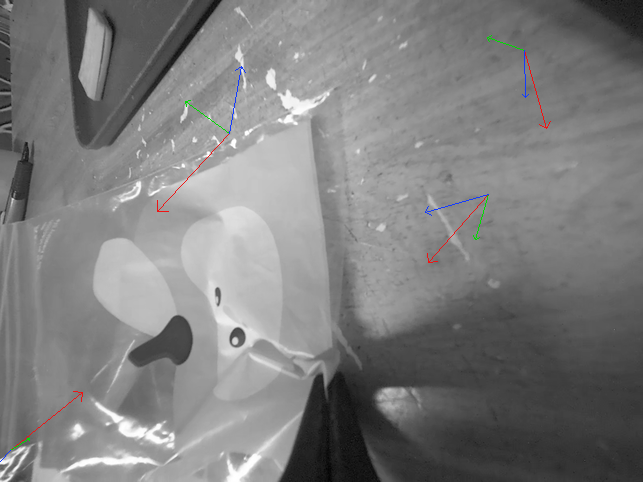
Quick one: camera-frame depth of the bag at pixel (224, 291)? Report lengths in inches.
The bag at pixel (224, 291) has a depth from the camera of 5.0 inches.
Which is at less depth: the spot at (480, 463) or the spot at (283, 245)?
Comparing how far the spot at (480, 463) and the spot at (283, 245) are from the camera, the nearer is the spot at (480, 463).
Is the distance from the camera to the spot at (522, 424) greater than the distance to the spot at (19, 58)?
no
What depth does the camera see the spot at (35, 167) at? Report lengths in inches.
Seen from the camera, the spot at (35, 167) lies at a depth of 15.8 inches.
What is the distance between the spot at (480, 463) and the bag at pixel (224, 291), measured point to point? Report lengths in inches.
A straight line from the spot at (480, 463) to the bag at pixel (224, 291) would be 4.3 inches long.
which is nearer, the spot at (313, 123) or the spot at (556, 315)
Comparing the spot at (313, 123) and the spot at (556, 315), the smaller distance from the camera belongs to the spot at (556, 315).
